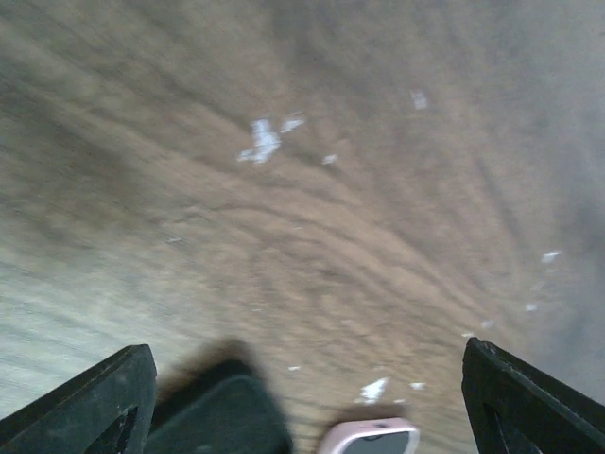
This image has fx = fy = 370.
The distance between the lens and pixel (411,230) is 8 inches.
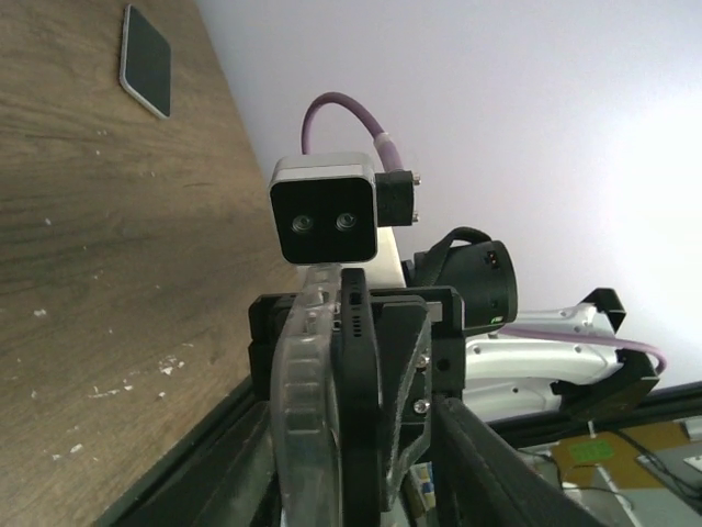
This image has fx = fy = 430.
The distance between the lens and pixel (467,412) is 3 inches.
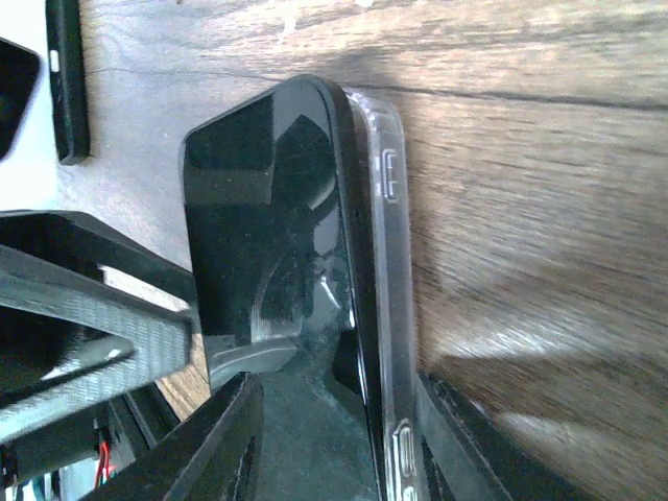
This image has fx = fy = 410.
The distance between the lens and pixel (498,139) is 3 inches.
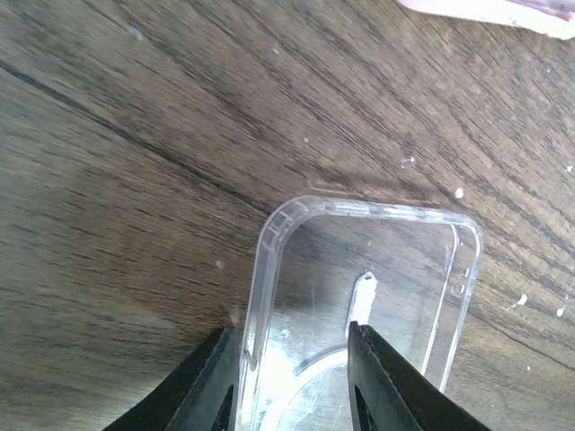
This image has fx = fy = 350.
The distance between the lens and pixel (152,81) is 3 inches.
